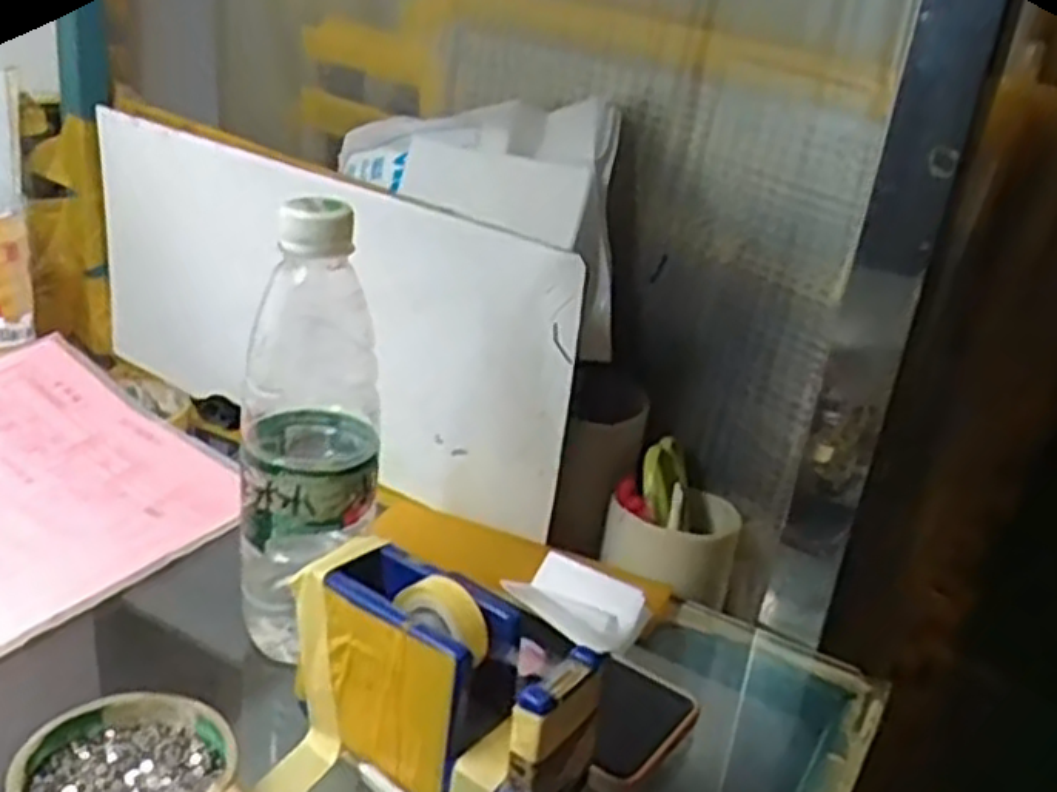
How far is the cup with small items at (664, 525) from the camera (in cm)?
63.2
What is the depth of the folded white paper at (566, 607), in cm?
53.1
